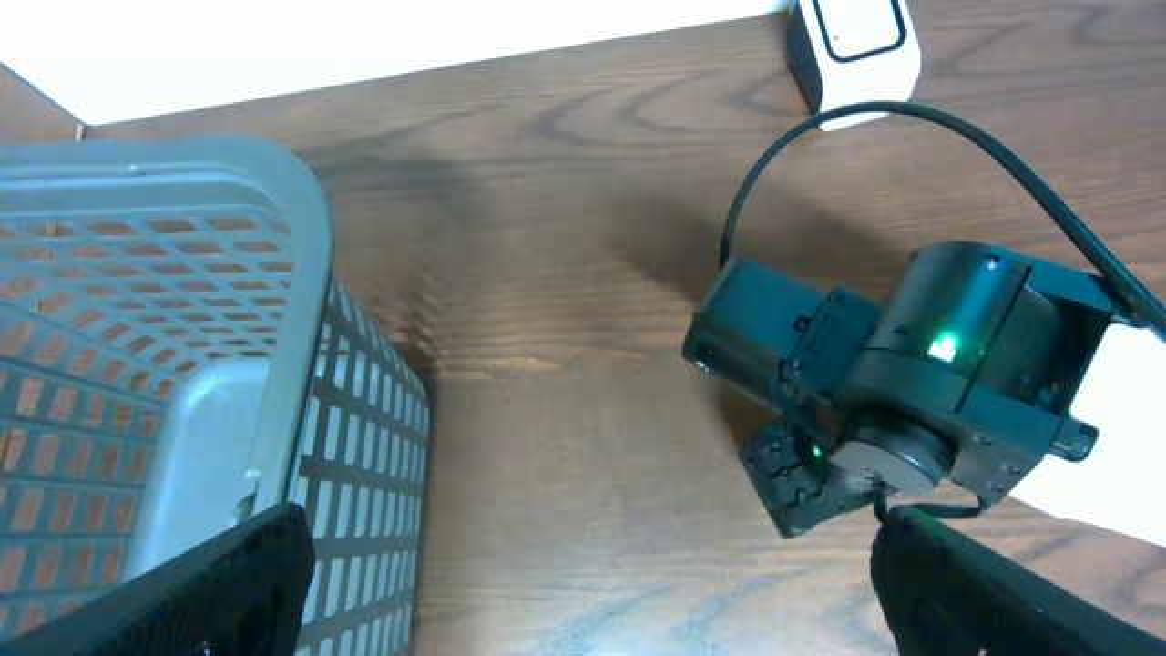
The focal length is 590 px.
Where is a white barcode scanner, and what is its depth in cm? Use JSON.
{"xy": [851, 42], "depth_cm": 51.0}
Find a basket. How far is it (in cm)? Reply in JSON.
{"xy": [212, 394], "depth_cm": 50.9}
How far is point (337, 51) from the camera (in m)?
0.61
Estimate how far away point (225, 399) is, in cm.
50.7
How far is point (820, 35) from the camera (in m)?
0.51
